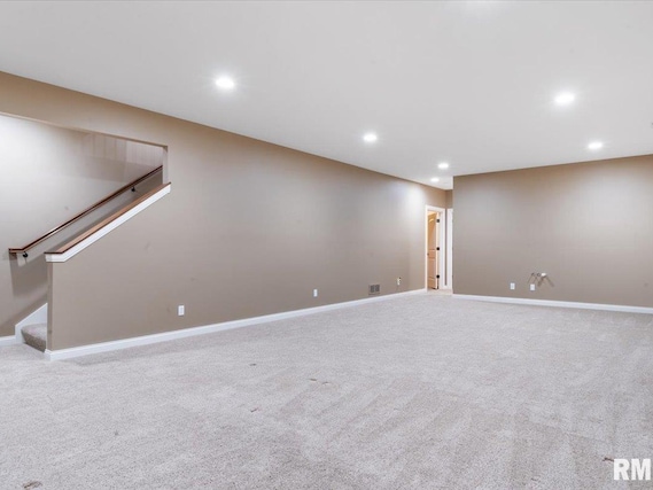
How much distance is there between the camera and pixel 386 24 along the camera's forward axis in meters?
2.56

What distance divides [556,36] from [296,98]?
2.31m

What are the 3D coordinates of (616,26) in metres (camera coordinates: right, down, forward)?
(1.99, -1.49, 2.50)

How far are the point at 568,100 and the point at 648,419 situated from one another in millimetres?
3039

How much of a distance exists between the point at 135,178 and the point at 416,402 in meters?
4.82

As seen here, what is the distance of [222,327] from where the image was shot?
15.8ft

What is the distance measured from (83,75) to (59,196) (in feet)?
6.33

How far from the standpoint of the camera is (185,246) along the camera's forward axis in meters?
4.54

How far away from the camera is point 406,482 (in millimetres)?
1623

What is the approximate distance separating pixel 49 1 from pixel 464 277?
24.1ft

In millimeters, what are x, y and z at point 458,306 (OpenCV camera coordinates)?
(2351, 1101, 6599)

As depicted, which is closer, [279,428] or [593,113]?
[279,428]

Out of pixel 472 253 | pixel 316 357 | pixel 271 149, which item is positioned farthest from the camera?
pixel 472 253

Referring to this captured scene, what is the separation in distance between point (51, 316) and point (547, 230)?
7.38 metres

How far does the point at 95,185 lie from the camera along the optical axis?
5.03 metres

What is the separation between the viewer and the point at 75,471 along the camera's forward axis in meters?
1.78

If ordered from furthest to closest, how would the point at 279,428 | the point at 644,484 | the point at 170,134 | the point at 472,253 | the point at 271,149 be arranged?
1. the point at 472,253
2. the point at 271,149
3. the point at 170,134
4. the point at 279,428
5. the point at 644,484

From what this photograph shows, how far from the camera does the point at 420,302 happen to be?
7146 mm

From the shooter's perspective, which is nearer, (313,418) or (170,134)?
(313,418)

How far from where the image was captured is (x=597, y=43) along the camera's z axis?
270cm

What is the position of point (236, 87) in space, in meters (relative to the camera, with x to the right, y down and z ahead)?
(-0.85, -1.51, 3.64)

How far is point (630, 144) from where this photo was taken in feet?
17.3
